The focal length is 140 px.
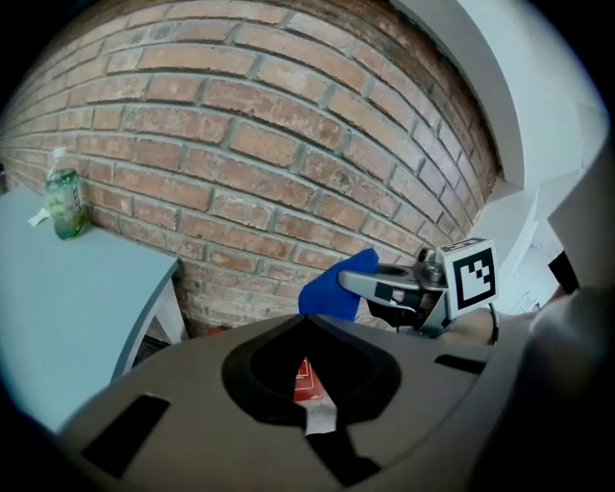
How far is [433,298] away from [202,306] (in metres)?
0.525

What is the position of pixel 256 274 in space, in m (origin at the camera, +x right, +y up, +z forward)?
(-0.121, -0.068, 0.328)

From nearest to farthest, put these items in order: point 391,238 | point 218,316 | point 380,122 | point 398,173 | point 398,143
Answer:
1. point 380,122
2. point 398,143
3. point 398,173
4. point 391,238
5. point 218,316

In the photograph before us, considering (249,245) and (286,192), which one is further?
(249,245)

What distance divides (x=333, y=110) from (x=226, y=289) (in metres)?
0.447

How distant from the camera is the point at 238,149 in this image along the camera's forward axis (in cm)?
19.3

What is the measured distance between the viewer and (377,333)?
70mm

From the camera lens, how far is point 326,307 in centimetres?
19.9

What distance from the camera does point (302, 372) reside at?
1.190ft

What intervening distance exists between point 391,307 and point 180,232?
0.384 metres

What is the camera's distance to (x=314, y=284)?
0.211m

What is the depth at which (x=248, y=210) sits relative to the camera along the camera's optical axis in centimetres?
24.9

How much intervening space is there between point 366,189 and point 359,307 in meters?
0.420

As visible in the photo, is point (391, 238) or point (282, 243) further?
point (391, 238)

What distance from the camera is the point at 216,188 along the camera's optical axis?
0.218 meters

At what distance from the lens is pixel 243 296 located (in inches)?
14.26

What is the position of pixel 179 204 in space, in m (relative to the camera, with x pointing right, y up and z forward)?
(-0.238, 0.077, 0.213)
